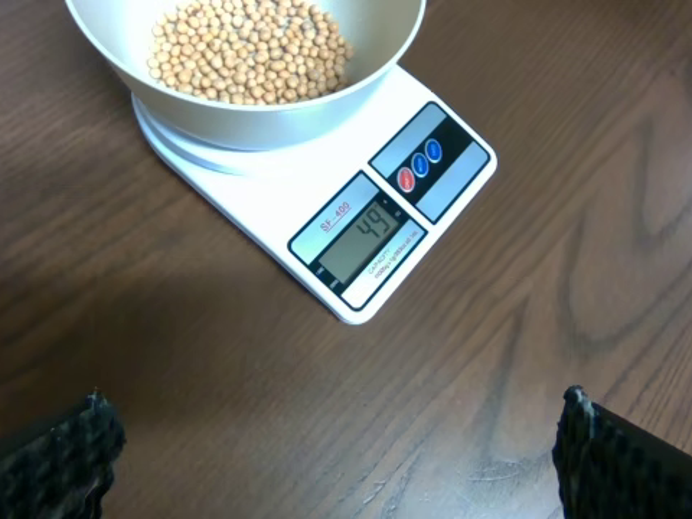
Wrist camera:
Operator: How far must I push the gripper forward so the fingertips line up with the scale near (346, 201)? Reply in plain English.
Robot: Around 0.190 meters to go.
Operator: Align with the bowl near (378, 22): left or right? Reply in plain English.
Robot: Confirmed: right.
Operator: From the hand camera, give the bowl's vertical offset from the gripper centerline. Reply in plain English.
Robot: Looks like 0.076 meters up.
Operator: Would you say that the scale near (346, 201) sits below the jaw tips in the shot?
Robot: No.
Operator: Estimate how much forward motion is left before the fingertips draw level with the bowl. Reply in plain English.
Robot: Still 0.218 meters.
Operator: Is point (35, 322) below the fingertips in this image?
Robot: No.
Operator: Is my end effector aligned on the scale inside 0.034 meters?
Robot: Yes
